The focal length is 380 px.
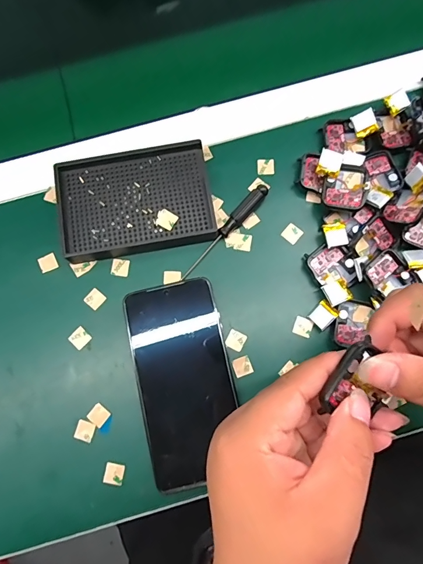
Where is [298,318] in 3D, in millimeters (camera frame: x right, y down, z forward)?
(76, 32, 331)

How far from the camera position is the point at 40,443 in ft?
1.050

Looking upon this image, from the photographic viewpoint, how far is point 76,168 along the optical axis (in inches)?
13.73

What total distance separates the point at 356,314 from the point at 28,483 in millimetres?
313

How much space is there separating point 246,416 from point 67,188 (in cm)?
26.3

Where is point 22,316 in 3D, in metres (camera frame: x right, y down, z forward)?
(-0.170, 0.031, 0.339)

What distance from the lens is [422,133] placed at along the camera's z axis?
33.3cm

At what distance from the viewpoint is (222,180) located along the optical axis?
1.178ft

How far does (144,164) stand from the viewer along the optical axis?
1.146ft

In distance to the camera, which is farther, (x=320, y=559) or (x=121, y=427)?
(x=121, y=427)

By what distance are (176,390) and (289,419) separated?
13.9cm

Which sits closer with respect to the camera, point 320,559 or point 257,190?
point 320,559

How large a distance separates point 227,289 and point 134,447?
0.505ft

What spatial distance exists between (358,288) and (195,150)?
19.4 cm

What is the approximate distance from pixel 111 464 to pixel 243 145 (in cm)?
31.0

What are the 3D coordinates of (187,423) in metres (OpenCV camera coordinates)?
(-0.019, 0.115, 0.304)

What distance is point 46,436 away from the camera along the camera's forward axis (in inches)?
12.62

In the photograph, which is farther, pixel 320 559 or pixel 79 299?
pixel 79 299

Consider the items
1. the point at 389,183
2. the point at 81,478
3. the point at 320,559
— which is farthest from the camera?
the point at 389,183

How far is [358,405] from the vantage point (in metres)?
0.197

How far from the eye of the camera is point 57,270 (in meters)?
0.345

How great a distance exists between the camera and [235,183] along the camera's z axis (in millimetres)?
358

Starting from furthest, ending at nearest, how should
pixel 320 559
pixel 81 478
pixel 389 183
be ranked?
pixel 389 183 → pixel 81 478 → pixel 320 559
